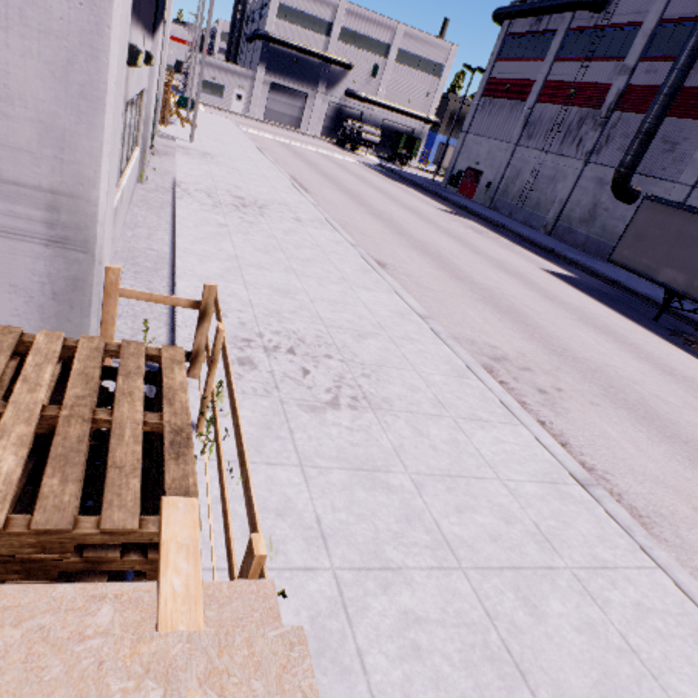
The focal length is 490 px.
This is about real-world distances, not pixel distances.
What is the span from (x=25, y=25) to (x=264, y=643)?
437 cm

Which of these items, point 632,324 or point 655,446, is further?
point 632,324

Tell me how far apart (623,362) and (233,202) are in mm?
11754

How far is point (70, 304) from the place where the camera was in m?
4.49

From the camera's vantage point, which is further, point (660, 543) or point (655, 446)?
point (655, 446)

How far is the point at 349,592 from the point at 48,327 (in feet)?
12.0

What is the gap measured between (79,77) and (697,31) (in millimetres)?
32959

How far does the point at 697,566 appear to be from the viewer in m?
6.15

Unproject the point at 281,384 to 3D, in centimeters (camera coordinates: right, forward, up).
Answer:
(-90, 629, -47)

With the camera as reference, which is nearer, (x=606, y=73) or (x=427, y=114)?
(x=606, y=73)

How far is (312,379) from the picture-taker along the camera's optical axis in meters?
6.66

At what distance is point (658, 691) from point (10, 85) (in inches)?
269

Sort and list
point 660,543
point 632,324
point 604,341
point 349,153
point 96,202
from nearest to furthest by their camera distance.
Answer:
point 96,202 → point 660,543 → point 604,341 → point 632,324 → point 349,153

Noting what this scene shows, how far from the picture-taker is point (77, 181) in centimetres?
405

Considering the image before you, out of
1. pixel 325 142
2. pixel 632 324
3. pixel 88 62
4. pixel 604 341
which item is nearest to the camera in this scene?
pixel 88 62

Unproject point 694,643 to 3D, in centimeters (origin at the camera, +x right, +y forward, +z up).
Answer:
(306, 455, -265)

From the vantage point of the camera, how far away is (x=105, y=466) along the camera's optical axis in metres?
2.84

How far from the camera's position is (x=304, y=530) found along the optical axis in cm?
418

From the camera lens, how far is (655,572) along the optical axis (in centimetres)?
531

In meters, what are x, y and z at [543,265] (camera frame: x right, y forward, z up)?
(8.97, 24.40, 3.81)

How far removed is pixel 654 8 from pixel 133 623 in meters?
40.7

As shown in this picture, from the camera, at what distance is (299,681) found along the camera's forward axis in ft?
4.61

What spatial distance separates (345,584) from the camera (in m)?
3.82
